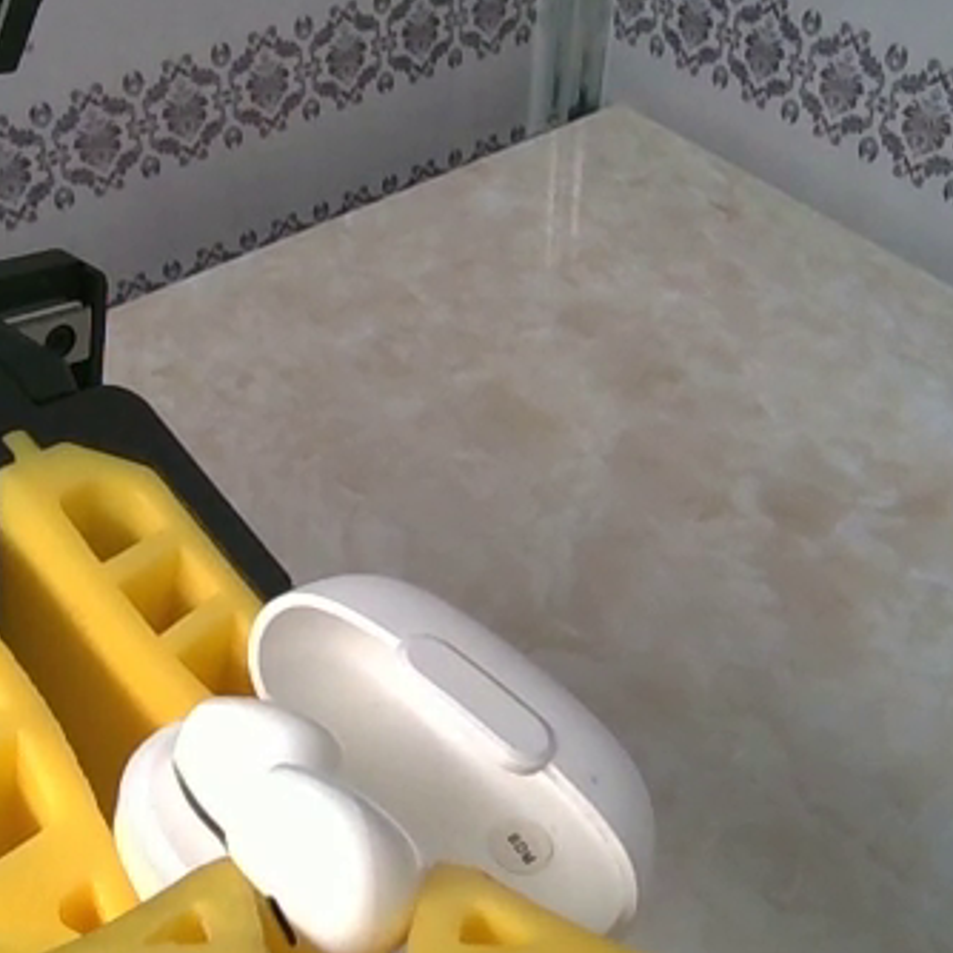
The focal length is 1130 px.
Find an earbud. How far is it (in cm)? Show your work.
Location: (338, 871)
Opposite edges: (267, 897), (402, 828)
Size in pixels = √((402 - 267)² + (897 - 828)²) = 152 px
Real size ≈ 1.1 cm
Depth = focal length × real size / size in pixels = 1130 × 1.1 / 152 = 8.2 cm
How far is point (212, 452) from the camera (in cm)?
58.8
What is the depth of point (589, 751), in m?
0.101
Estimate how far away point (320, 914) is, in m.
0.081
